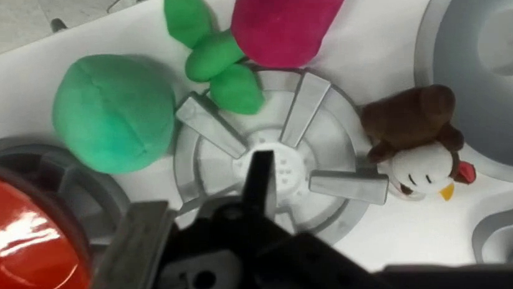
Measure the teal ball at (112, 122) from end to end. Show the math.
Physical size: about 6.6 cm
Endpoints: (107, 173), (119, 55)
Apparent size = sqrt((119 - 107)^2 + (173 - 55)^2) = 119 px
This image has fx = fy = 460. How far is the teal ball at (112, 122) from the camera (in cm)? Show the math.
Depth = focal length * physical size / apparent size = 460 * 6.6 / 119 = 25.5 cm
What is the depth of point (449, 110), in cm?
25.2
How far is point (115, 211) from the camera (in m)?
0.31
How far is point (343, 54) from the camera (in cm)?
28.6
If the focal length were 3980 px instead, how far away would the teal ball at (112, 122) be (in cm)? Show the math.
Depth = focal length * physical size / apparent size = 3980 * 6.6 / 119 = 220.7 cm
